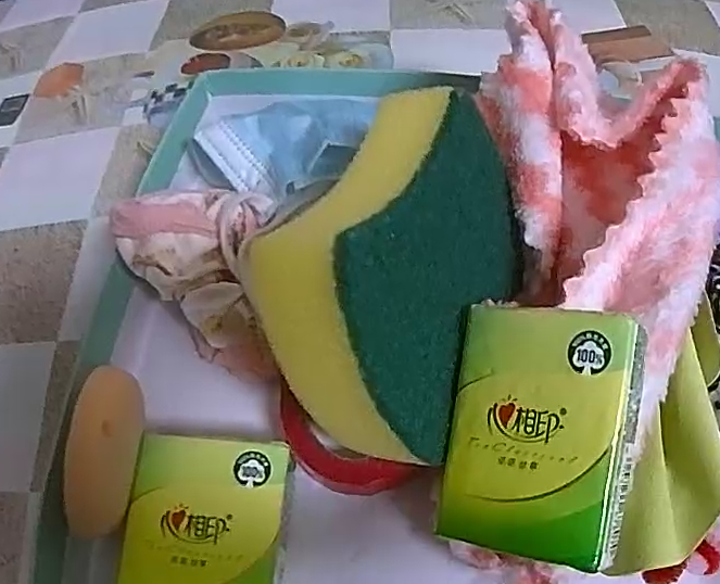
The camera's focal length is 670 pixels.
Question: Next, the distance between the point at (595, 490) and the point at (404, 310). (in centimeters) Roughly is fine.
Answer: 6

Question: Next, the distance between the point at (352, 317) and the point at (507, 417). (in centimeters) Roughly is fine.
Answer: 5

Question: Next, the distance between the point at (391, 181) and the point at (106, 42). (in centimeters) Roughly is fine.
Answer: 28

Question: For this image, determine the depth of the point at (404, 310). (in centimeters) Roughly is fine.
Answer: 16

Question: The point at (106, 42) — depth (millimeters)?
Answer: 361

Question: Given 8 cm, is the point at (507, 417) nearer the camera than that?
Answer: Nope.

